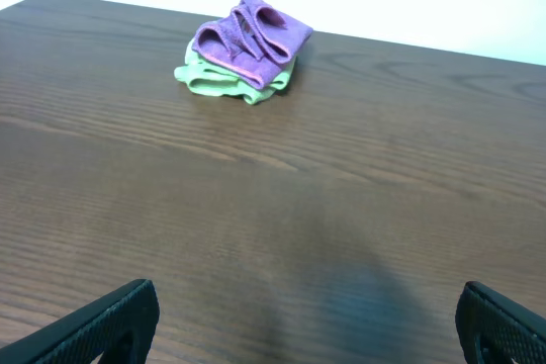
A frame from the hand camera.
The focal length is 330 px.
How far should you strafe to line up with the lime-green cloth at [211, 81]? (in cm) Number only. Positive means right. -10.7
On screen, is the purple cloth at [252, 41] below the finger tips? no
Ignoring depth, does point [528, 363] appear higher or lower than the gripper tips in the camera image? lower
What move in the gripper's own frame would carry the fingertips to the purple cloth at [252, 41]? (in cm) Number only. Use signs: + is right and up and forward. -5.8, 5.2, 32.3
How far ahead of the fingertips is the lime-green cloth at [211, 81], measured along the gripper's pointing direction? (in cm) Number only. 31.9
